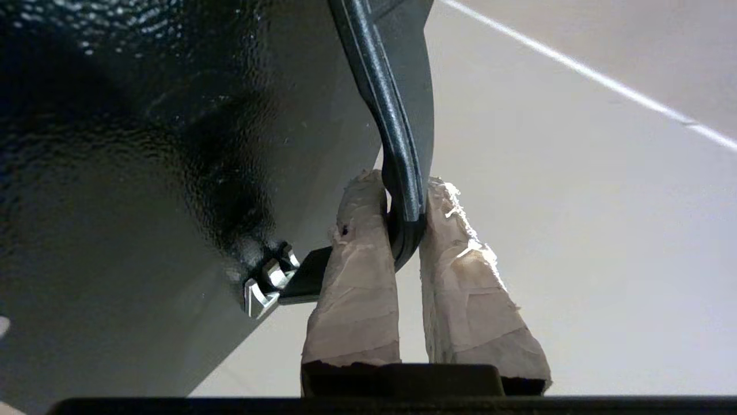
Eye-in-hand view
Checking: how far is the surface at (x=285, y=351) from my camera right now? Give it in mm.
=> 433mm.
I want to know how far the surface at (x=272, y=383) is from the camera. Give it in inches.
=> 17.1in or so.
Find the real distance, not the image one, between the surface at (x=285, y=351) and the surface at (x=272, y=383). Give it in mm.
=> I get 41mm.
